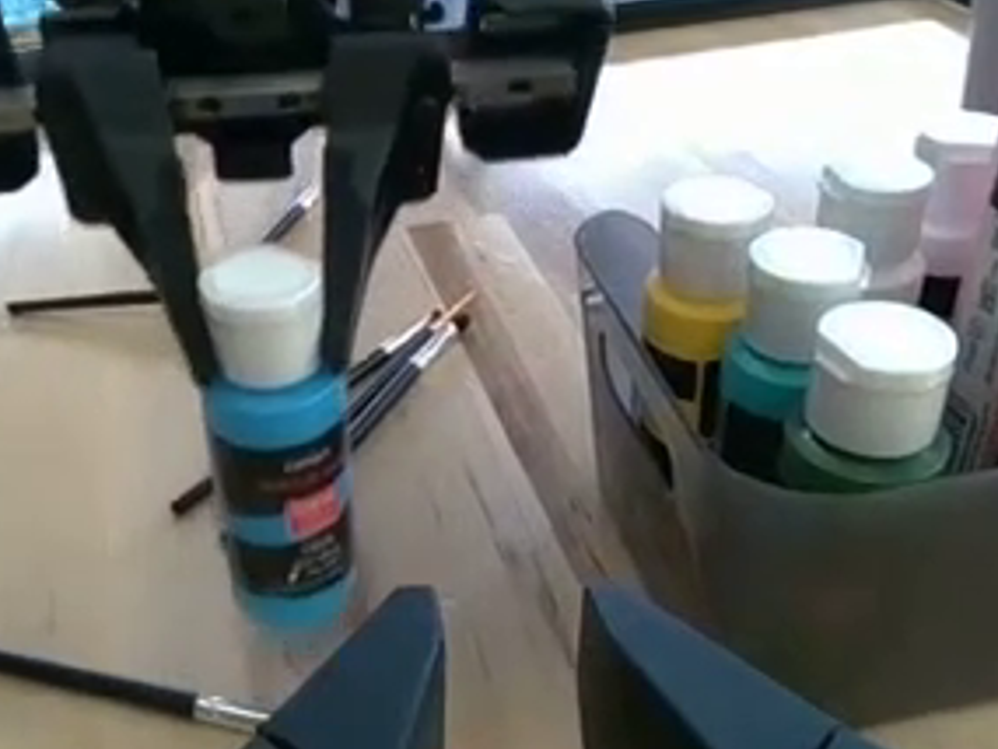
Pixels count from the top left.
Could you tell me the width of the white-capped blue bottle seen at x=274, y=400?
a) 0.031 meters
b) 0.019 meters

a)

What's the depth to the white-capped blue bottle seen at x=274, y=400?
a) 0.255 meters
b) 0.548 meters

a)

